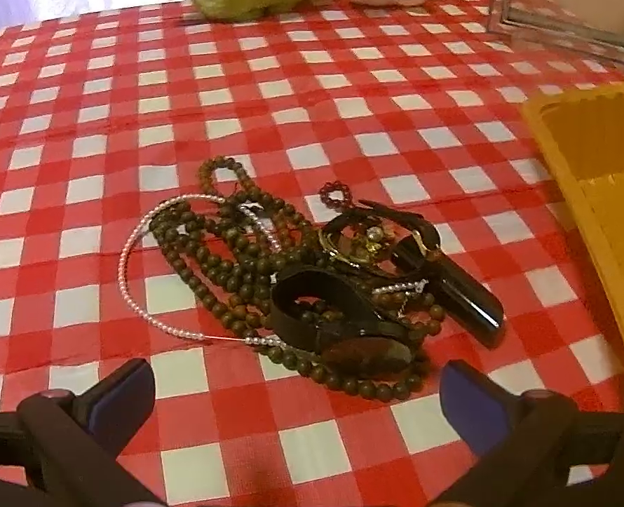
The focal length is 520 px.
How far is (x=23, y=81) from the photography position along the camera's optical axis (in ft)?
1.488

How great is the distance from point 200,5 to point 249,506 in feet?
1.705

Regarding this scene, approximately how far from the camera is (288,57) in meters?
0.490

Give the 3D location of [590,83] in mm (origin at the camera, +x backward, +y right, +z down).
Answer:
(-487, 303, -181)

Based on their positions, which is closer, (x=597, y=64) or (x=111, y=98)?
(x=111, y=98)

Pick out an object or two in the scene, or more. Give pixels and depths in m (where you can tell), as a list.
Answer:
- dark tube (467,294): 0.263 m
- yellow plastic tray (579,146): 0.342 m
- black watch (341,322): 0.240 m
- pearl necklace (144,280)

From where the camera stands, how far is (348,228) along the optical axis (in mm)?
305

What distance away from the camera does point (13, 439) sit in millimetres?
78

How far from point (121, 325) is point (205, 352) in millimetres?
49

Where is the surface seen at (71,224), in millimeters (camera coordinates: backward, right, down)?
(-314, -156, -18)

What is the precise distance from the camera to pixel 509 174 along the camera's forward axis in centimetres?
36.6

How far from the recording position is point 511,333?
264mm

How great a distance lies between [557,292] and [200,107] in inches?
12.29

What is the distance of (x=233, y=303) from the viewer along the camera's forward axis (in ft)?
0.893

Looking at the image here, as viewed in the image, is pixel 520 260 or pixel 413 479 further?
pixel 520 260

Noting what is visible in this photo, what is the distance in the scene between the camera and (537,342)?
10.24 inches

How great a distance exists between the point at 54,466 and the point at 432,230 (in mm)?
229

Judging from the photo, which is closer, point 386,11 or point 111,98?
point 111,98
